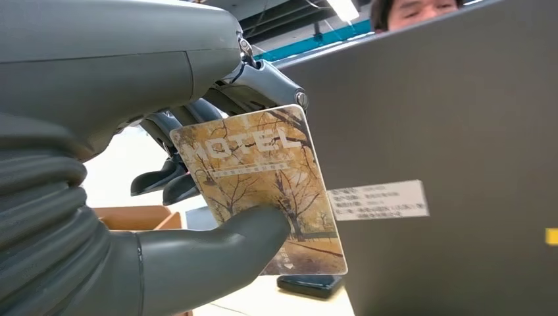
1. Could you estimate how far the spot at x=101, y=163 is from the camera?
I'd say 495 millimetres.
